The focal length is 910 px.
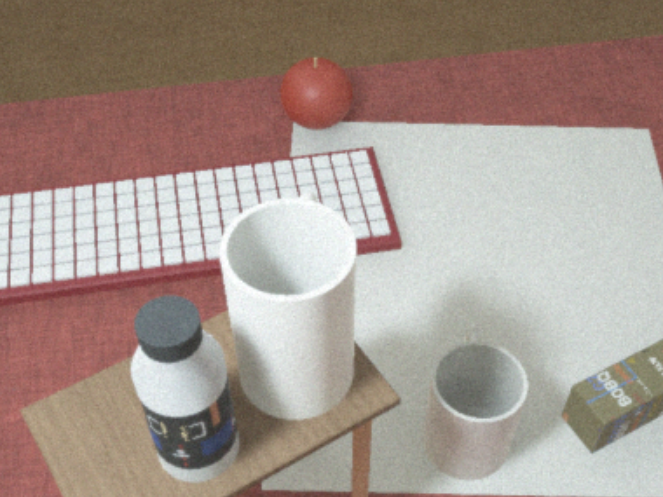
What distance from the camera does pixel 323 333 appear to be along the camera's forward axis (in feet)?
1.530

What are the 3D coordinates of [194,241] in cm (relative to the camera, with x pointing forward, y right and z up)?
(83.6, -12.4, 0.5)

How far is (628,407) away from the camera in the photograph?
68.1cm

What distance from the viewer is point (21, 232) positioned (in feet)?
2.771

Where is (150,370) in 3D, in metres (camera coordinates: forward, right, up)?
(0.429, -0.085, -0.058)

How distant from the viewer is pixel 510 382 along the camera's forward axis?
67.9 cm

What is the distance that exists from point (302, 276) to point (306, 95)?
420mm

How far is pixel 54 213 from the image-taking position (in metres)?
0.860

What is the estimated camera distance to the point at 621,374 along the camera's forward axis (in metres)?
0.701

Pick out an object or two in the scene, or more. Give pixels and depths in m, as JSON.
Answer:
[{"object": "mug", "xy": [297, 330], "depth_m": 0.457}, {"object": "keyboard", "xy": [124, 229], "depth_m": 0.847}]

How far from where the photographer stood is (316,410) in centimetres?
51.8

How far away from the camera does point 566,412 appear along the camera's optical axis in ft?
2.361
